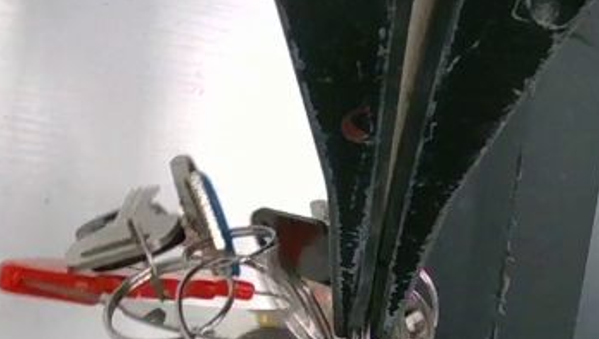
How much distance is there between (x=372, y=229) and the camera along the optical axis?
0.373 ft

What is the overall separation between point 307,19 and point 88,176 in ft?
0.93

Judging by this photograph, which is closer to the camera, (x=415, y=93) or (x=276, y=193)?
(x=415, y=93)

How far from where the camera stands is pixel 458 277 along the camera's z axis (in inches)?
17.23

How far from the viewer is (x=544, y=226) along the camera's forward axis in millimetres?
457

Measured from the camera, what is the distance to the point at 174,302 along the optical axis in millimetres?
146

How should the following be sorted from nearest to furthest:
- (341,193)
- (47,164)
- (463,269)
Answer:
(341,193), (47,164), (463,269)

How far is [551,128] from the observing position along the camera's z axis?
45.5 centimetres

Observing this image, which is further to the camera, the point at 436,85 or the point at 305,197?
the point at 305,197

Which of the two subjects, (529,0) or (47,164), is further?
(47,164)

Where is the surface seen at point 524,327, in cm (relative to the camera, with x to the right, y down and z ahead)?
(14.3, 10.0, 45.7)

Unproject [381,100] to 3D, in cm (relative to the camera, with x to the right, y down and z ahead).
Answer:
(1.1, -0.9, 9.9)

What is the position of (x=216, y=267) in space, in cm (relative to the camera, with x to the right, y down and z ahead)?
(-1.5, 1.8, 14.1)

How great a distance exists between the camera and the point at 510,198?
447 mm

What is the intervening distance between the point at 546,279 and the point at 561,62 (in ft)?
0.44

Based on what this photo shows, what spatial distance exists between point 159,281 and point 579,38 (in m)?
0.38

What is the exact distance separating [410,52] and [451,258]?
35.7 cm

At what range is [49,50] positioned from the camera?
0.35 meters

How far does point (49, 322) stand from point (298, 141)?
0.15 m

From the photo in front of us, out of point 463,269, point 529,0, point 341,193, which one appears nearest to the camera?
point 529,0

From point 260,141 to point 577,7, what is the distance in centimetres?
30.5

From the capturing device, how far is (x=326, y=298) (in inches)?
5.37

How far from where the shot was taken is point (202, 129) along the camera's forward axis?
14.83 inches
